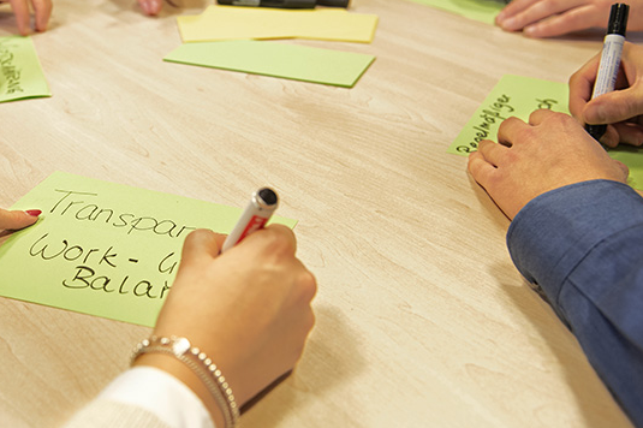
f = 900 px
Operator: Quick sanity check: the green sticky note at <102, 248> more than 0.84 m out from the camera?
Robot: No.
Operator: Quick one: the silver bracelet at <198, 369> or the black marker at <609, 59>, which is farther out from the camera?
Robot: black marker
